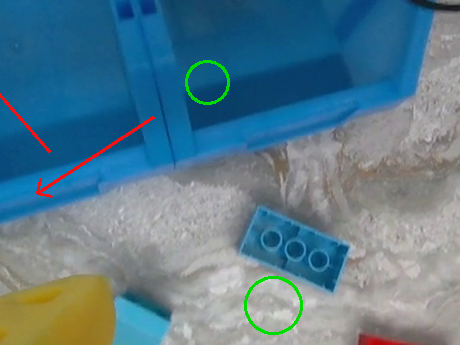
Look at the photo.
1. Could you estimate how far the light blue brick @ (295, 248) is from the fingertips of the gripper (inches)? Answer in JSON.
{"answer_in": 8.6}
